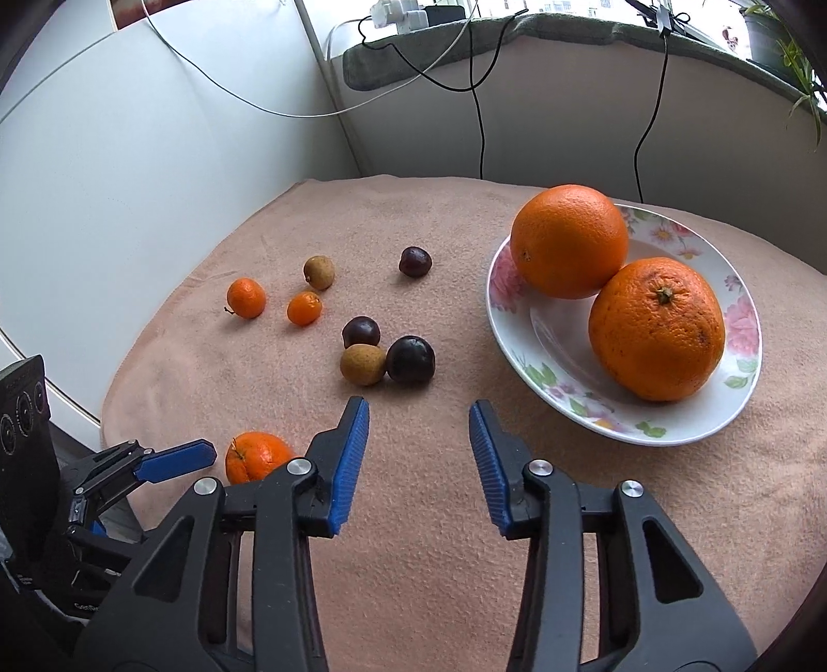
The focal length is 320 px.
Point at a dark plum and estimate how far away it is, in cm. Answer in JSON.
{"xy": [360, 330], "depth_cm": 19.6}
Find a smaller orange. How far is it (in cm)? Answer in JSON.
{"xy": [305, 306], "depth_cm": 23.2}
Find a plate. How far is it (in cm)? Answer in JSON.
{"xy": [541, 334], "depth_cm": 16.5}
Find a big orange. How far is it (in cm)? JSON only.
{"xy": [569, 237], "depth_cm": 13.4}
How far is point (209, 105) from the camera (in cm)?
28.2
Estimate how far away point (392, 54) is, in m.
0.348
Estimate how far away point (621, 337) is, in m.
0.116
